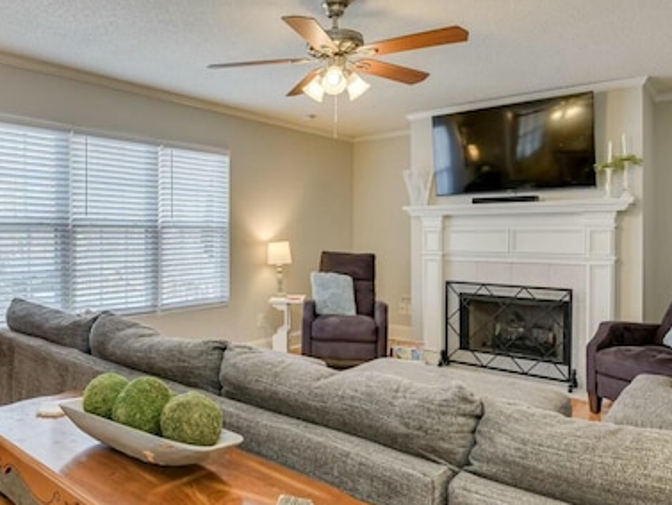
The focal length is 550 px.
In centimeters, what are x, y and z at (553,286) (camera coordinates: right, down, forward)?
(182, 28, 516)

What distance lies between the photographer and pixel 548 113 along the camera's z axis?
498 cm

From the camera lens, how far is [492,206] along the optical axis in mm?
5292

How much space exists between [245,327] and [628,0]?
3934 mm

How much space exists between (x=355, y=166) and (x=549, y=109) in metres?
2.52

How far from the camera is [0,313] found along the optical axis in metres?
3.52

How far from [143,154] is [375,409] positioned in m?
3.68

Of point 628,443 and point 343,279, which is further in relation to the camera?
point 343,279

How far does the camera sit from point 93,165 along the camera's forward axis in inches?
160

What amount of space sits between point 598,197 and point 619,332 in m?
1.32

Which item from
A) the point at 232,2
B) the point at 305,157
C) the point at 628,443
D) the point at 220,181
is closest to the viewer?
the point at 628,443

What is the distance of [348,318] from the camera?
4975 mm

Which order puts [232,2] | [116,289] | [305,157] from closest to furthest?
[232,2]
[116,289]
[305,157]

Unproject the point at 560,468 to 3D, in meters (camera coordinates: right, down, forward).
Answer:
(0.44, 0.43, 1.22)

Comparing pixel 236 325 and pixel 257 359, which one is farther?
pixel 236 325

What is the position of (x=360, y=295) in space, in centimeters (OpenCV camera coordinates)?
(20, 40, 540)

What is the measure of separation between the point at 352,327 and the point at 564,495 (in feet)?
12.1

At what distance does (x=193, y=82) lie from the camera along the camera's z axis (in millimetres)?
4268

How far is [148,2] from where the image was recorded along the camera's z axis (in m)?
2.75

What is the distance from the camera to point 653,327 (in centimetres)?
428

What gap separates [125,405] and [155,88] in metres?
3.65

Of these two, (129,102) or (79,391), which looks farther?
(129,102)

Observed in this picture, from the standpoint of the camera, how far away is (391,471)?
1.31m
